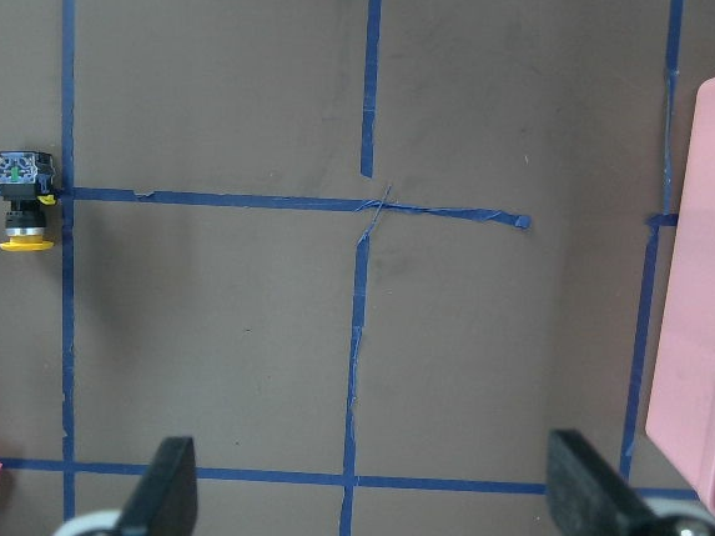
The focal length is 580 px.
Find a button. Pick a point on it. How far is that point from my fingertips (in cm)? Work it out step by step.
Where the fingertips would meet: at (367, 447), depth ≈ 16.0 cm
Button: at (21, 199), depth ≈ 44.3 cm
Forward = object depth − fingertip depth = 44.3 − 16.0 = 28.3 cm
Right of the fingertips ≈ -24.3 cm
Down from the fingertips ≈ -8.8 cm
Distance = √(forward² + right² + down²) = √(28.3² + (-24.3)² + (-8.8)²) = 38.3 cm
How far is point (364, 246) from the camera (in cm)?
47.3
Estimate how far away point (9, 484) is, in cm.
50.3
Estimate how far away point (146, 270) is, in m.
0.479
